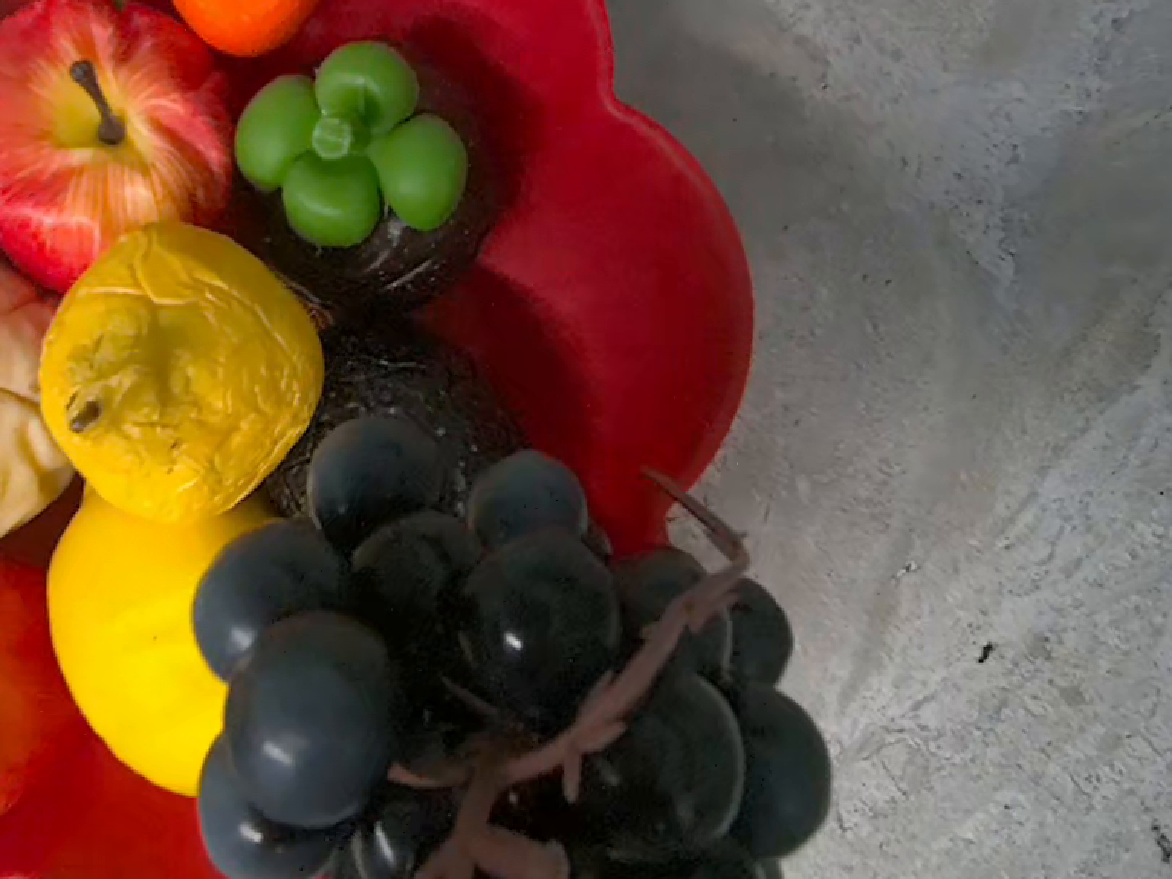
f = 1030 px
1. Would the yellow fruit at (181, 347) appear on the left or right if this photo were shown mirrored?
right
2. Would the test x > width / 2 evaluate to true for the yellow fruit at (181, 347)?
no
